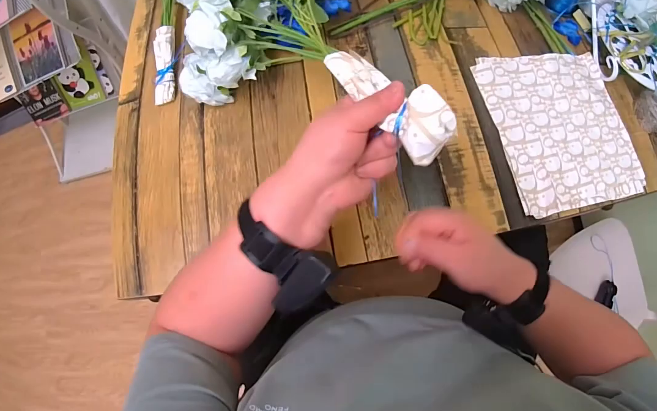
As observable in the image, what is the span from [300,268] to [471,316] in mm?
196

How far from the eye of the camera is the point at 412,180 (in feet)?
1.682

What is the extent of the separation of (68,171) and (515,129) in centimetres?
156.1

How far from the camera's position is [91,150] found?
1316 millimetres

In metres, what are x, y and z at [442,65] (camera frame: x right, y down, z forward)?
(0.179, -0.227, 0.559)

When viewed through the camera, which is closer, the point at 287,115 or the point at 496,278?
the point at 496,278

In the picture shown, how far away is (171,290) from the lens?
1.172ft

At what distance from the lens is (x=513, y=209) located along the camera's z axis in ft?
1.621

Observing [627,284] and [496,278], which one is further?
[627,284]

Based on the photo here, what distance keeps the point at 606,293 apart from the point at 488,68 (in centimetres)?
63.5

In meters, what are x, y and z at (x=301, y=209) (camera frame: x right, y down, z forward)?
(-0.024, 0.004, 0.337)

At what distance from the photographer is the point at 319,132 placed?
1.074ft

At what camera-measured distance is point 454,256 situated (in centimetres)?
34.9

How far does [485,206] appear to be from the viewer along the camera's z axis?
1.636ft

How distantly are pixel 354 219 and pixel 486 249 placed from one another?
0.649ft

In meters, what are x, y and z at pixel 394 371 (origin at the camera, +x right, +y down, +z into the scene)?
(0.054, 0.146, 0.304)

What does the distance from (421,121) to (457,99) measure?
0.288 metres

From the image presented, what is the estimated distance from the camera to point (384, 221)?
1.633ft

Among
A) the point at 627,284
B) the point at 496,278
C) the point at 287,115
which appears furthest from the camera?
the point at 627,284

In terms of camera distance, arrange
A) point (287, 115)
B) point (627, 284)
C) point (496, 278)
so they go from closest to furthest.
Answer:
1. point (496, 278)
2. point (287, 115)
3. point (627, 284)

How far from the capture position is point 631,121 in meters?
0.523

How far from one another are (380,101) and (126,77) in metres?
0.500
